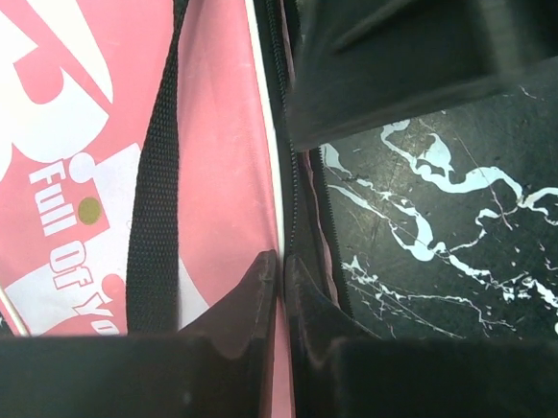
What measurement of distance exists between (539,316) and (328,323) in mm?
211

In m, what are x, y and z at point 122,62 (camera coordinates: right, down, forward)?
(-0.077, -0.072, 0.205)

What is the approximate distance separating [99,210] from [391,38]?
0.174 m

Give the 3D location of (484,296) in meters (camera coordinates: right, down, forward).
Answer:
(0.118, 0.050, 0.235)

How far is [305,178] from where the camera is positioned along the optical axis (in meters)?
0.222

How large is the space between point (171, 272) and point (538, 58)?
185 mm

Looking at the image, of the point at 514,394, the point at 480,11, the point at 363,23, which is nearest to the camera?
the point at 514,394

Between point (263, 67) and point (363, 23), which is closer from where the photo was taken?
point (363, 23)

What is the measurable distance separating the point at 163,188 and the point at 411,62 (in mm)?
147

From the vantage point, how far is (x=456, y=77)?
0.089 metres

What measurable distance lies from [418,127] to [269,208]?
0.295ft

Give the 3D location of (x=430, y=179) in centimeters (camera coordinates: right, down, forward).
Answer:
(8.2, -1.6, 22.3)

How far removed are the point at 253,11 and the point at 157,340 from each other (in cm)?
19.4

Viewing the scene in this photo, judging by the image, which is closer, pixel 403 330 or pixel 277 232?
pixel 277 232

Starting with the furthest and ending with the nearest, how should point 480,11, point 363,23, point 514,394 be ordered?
point 363,23 > point 480,11 > point 514,394

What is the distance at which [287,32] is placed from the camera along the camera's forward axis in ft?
0.677

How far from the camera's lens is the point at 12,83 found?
20.7 cm

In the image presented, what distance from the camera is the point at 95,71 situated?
8.12 inches

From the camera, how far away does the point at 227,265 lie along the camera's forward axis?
0.697 feet

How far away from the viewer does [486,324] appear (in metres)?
0.237

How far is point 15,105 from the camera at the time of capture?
0.209 metres

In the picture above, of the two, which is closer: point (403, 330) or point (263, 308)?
point (263, 308)

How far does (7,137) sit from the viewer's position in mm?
212
